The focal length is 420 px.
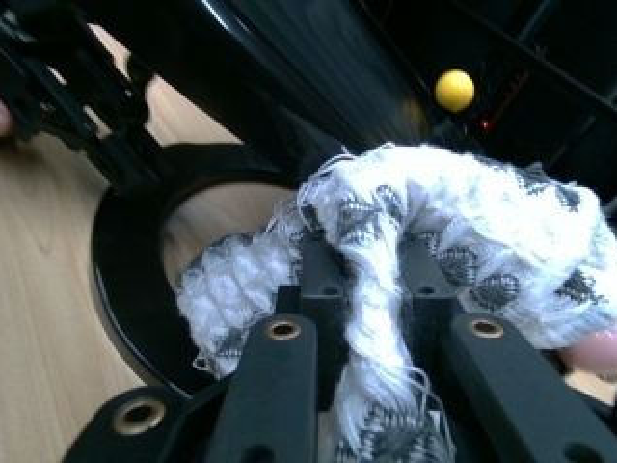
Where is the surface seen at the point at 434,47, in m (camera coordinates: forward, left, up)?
(1.499, -0.460, 0.669)

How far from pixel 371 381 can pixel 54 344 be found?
198 millimetres

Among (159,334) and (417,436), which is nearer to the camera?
(417,436)

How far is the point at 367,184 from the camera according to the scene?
9.3 centimetres

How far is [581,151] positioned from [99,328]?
1.856 meters

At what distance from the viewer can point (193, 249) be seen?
290mm

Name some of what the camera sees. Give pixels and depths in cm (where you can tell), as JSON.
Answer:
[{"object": "pink ball", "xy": [604, 350]}, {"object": "white patterned sock", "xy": [456, 226], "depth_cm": 10.6}]

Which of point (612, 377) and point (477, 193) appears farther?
point (612, 377)

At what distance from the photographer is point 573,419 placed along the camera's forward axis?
0.050 m

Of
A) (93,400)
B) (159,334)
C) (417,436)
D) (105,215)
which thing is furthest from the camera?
(105,215)

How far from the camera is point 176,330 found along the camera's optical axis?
0.762ft

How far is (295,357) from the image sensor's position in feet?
0.208

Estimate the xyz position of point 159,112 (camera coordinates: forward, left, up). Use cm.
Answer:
(38.8, 13.6, 10.9)

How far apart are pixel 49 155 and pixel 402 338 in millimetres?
308

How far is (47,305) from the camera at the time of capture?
22.5cm

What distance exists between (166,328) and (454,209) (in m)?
0.180

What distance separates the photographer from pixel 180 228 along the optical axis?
299 mm

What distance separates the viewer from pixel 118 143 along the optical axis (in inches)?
9.92
